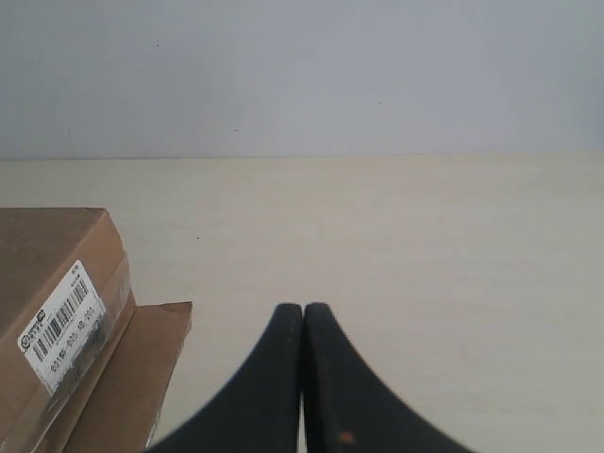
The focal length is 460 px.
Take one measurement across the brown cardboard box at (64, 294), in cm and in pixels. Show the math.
Physical span ≈ 14.1 cm
Endpoints: (64, 209), (64, 403)
Span in the image = 403 - 209 = 194 px
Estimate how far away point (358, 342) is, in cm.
37.8
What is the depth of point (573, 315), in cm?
40.0
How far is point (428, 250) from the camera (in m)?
0.49
